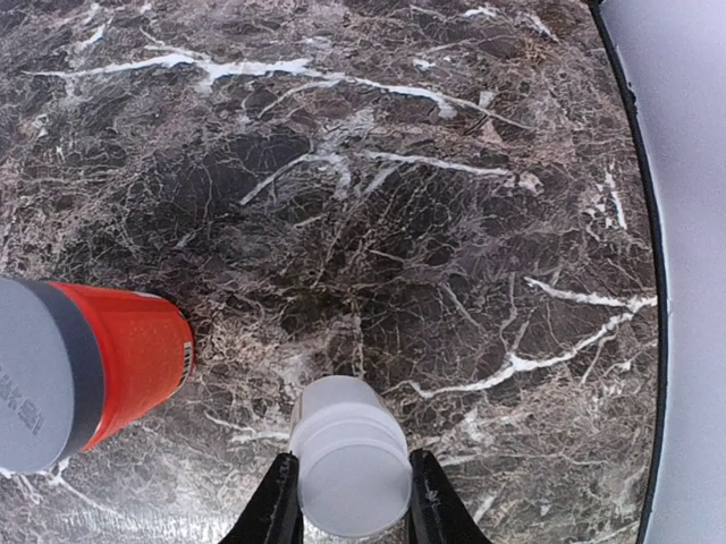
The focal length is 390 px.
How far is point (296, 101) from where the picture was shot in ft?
0.627

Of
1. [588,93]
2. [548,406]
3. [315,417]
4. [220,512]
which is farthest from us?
[588,93]

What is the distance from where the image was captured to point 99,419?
0.271ft

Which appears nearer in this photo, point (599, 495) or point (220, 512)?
point (220, 512)

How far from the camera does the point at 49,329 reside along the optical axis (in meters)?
0.070

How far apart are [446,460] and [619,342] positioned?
0.135 metres

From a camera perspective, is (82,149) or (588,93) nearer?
(82,149)

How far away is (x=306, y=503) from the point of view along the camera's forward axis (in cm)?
8.1

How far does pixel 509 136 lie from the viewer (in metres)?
0.205

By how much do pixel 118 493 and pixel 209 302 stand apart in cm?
12.4

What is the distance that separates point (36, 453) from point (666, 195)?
0.424 meters

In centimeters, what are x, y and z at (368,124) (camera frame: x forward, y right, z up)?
(19.5, 0.8, 7.9)

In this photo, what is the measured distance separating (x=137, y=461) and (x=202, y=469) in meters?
0.037

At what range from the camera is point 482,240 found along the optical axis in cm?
19.8

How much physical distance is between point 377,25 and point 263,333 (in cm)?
18.8

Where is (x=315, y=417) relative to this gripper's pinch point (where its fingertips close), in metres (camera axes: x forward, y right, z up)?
(0.007, -0.010, 0.013)

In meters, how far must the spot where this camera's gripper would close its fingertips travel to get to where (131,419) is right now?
0.078

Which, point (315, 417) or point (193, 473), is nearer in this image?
point (315, 417)

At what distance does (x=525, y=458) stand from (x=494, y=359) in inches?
2.61

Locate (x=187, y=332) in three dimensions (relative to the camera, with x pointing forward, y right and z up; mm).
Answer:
(169, -77, -28)

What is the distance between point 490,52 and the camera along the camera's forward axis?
0.686 ft

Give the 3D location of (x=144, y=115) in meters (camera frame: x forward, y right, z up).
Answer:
(0.180, -0.114, 0.087)

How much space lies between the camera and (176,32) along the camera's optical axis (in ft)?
0.609

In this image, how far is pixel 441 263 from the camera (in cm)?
19.4

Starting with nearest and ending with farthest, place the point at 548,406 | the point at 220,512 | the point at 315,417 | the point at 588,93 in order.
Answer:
the point at 315,417 → the point at 220,512 → the point at 548,406 → the point at 588,93

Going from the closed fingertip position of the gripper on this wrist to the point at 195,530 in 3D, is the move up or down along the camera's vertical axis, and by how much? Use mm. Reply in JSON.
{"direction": "down", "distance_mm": 89}

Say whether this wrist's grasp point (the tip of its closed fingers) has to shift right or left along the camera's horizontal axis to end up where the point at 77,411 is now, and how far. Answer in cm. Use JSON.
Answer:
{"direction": "left", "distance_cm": 6.5}
